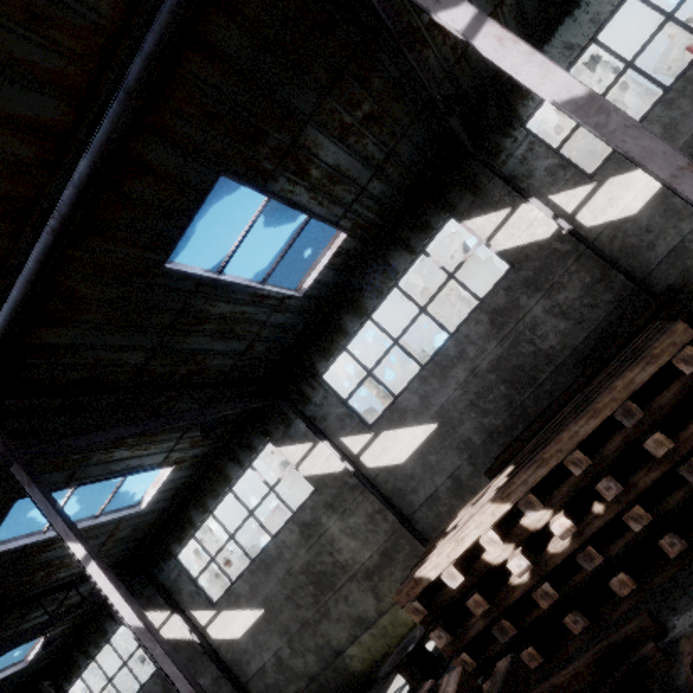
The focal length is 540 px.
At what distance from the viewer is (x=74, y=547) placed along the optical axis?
754cm

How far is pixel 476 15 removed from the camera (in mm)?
5139

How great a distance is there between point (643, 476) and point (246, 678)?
14805 millimetres

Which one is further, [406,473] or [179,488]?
[179,488]

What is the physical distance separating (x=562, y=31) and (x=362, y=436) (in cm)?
1066

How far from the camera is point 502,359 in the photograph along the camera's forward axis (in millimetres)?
12921

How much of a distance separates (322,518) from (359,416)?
3192 mm

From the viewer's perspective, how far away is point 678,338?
607 centimetres

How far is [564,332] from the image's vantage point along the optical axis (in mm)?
12347

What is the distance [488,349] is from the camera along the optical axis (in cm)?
1304

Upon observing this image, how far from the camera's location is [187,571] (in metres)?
17.1

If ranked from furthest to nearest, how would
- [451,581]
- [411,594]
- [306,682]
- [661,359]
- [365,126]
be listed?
[306,682]
[365,126]
[411,594]
[451,581]
[661,359]

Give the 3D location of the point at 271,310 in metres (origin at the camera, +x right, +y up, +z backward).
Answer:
(-1.77, 0.82, -12.88)

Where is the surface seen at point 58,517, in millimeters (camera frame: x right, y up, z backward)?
(-4094, -2450, -7650)

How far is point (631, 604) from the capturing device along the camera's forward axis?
21.0 ft

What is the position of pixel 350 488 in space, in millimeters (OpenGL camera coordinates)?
(124, -3952, -14637)

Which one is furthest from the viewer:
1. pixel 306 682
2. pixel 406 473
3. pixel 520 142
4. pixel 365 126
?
pixel 306 682

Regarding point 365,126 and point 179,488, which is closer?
point 365,126

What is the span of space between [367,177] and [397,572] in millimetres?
10060

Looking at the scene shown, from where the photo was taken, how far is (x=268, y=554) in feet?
51.8

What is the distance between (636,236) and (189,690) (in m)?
11.9

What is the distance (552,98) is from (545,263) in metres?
8.07
